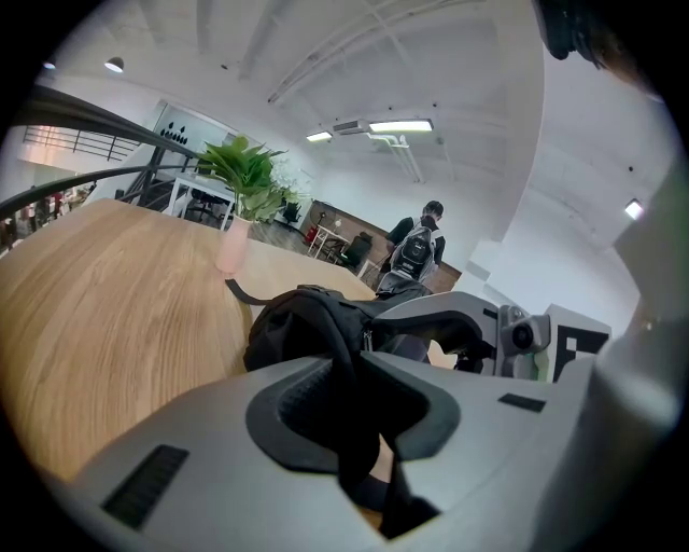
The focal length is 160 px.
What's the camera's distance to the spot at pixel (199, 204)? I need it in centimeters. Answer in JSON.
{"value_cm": 225.0}
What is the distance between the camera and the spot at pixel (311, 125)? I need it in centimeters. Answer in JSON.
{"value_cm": 371.7}
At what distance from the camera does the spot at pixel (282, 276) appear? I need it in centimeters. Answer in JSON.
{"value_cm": 46.8}
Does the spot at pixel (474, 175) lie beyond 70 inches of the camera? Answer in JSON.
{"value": true}
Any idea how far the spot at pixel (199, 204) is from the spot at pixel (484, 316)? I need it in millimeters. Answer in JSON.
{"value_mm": 3736}
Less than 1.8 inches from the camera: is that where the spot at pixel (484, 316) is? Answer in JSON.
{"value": false}
